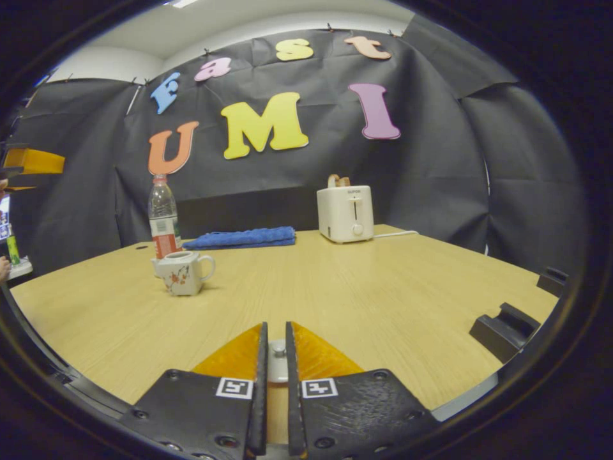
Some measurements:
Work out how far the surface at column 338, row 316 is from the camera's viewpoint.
213 millimeters
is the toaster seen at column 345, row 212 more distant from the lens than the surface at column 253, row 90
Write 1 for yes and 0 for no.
0
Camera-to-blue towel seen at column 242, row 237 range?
591 millimeters
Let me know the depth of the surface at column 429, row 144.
650 millimeters
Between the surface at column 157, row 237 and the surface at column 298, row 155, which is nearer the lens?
the surface at column 157, row 237
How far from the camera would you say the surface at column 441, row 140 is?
628 millimeters
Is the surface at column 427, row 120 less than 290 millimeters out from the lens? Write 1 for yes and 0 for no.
0
